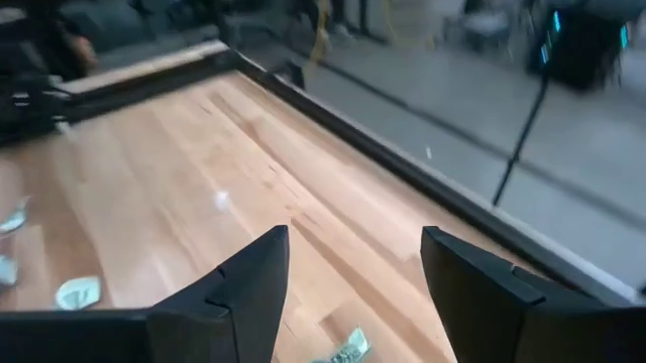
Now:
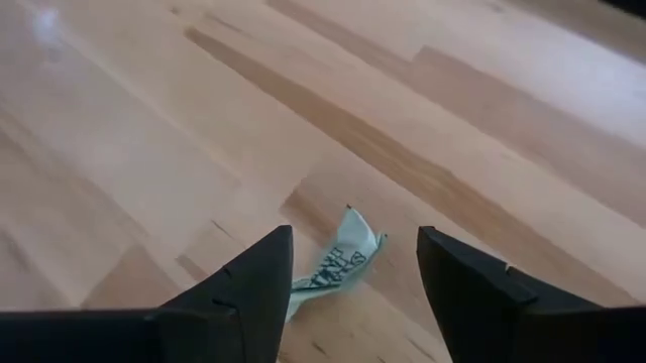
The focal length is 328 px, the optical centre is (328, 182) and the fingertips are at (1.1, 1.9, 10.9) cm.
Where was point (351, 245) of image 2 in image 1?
[354, 346]
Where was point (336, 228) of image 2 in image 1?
[347, 337]
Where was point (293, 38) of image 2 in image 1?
[344, 235]
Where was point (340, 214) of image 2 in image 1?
[351, 329]
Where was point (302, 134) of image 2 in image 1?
[339, 286]
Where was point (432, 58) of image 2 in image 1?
[415, 262]
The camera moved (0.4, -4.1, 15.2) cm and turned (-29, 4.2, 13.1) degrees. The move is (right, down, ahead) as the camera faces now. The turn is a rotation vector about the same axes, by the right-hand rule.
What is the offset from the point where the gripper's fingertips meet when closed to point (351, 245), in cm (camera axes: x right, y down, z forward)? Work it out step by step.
In image 1: (354, 346)
Lens distortion: small
Corrected for the turn = (354, 346) rotated by (29, -4.2, -13.1) degrees = (343, 163)
Shift in y = 163 - 245 = -82 px
Pixels from centre = 163 - 182 = -19 px
Depth = (focal length * move down - pixels from centre * move ahead) / shift = (328 * (-4.1) - (-19) * 15.2) / (-82) = (-1344.8 - (-288.8)) / (-82) = -1056 / (-82) = 12.9 cm
Right of the camera = (x - centre x) * depth / focal length = (351 - 328) * 12.9 / 328 = 0.9 cm
Down from the camera = (y - centre y) * depth / focal length = (245 - 182) * 12.9 / 328 = 2.5 cm
From the fingertips = (right, down, depth) - fingertips = (0.9, 2.5, 12.9) - (1.1, 1.9, 10.9) = (-0.2, 0.6, 2.0) cm
Between the fingers? no
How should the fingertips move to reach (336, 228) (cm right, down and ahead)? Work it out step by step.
In image 1: (347, 337)
Lens distortion: small
Corrected for the turn = (347, 337) rotated by (29, -4.2, -13.1) degrees = (335, 157)
Shift in y = 157 - 228 = -71 px
Pixels from centre = 157 - 182 = -25 px
Depth = (focal length * move down - pixels from centre * move ahead) / shift = (328 * (-4.1) - (-25) * 15.2) / (-71) = (-1344.8 - (-380)) / (-71) = -964.8 / (-71) = 13.6 cm
Right of the camera = (x - centre x) * depth / focal length = (336 - 328) * 13.6 / 328 = 0.3 cm
Down from the camera = (y - centre y) * depth / focal length = (228 - 182) * 13.6 / 328 = 1.9 cm
From the fingertips = (right, down, depth) - fingertips = (0.3, 1.9, 13.6) - (1.1, 1.9, 10.9) = (-0.8, 0.0, 2.7) cm
Between the fingers? no
